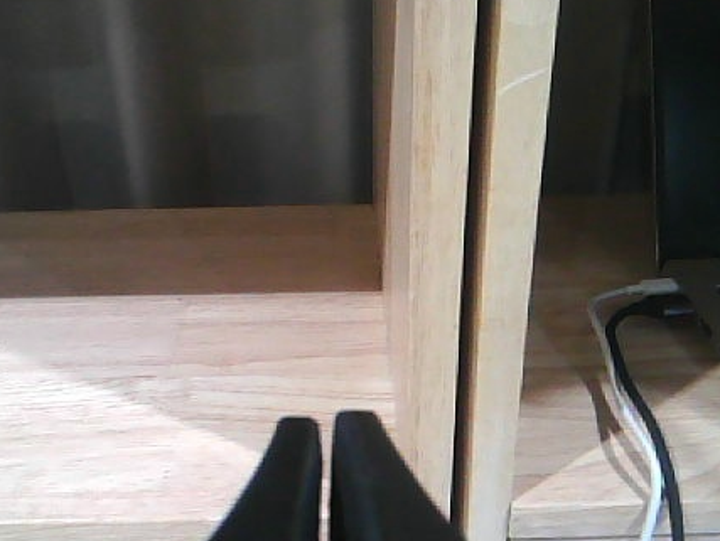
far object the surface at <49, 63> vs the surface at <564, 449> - The surface at <49, 63>
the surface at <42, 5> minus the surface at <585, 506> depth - 0.25 metres
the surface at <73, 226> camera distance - 0.57 metres
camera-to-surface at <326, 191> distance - 0.66 metres
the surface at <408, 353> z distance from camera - 0.30 metres
